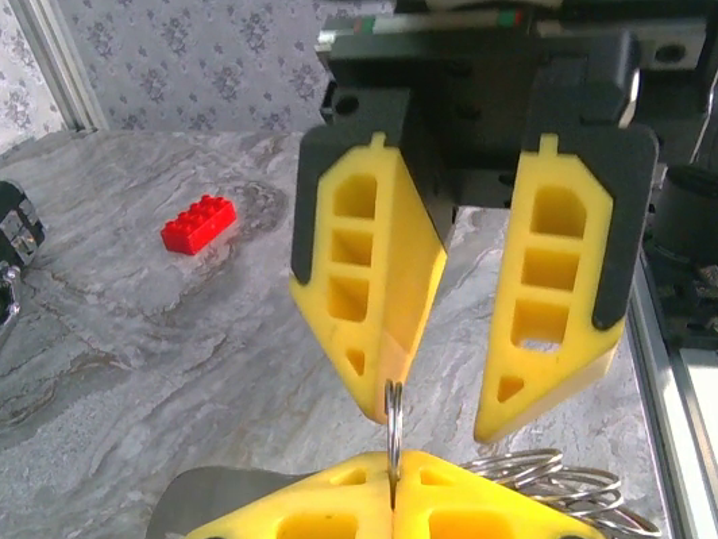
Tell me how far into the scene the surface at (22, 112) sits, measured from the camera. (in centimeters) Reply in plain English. The surface at (22, 112) has a depth from the camera of 74.6 cm.
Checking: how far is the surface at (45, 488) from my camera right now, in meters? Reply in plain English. The surface at (45, 488) has a depth from the camera of 0.291 m.
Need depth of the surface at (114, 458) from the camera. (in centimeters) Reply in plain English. The surface at (114, 458) has a depth from the camera of 30.3 cm.
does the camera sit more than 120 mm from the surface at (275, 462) Yep
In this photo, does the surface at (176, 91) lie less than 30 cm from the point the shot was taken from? Nope
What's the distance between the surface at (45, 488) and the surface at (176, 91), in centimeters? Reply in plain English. The distance from the surface at (45, 488) to the surface at (176, 91) is 62.3 cm.
